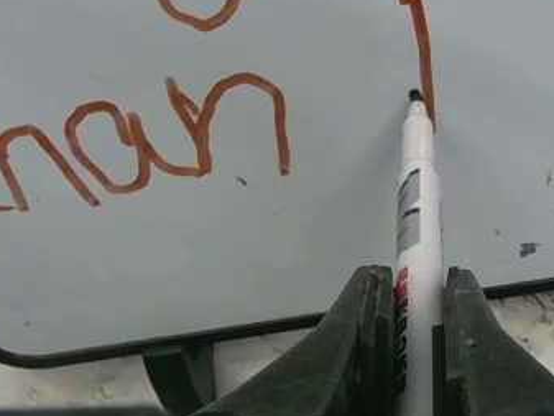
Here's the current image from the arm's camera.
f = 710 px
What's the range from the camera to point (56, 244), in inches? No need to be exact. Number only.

9

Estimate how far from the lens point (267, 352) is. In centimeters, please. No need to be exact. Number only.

27

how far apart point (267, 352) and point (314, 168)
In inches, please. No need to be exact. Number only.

3

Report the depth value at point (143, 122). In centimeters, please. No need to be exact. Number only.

21

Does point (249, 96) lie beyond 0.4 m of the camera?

no

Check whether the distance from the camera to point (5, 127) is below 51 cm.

yes

